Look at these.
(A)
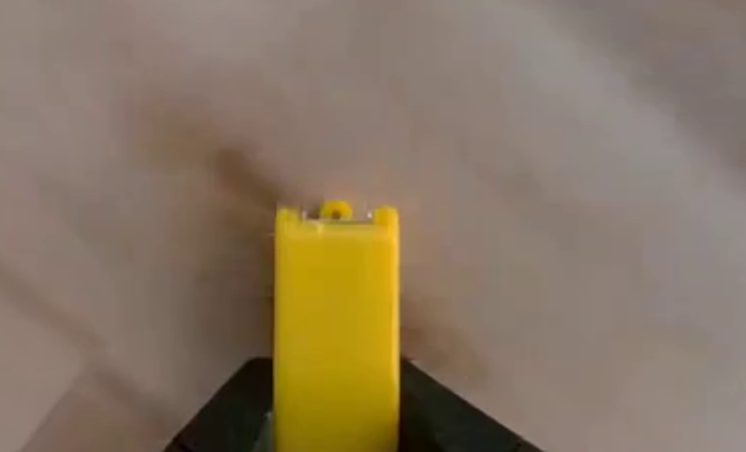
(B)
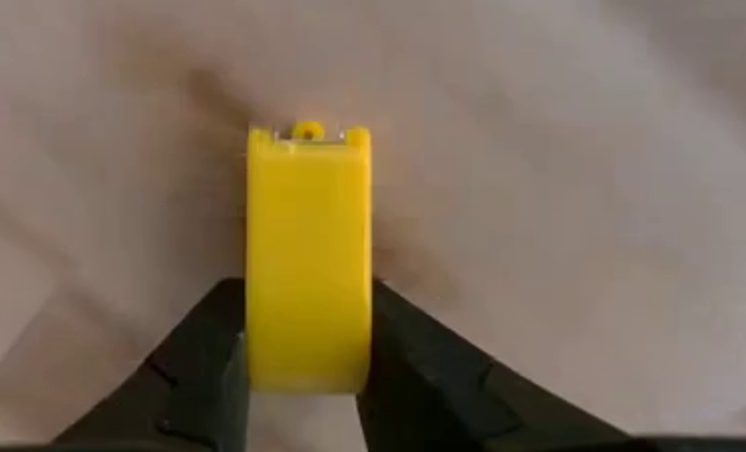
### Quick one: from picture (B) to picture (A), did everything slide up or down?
Down.

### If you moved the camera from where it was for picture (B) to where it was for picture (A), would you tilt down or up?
Up.

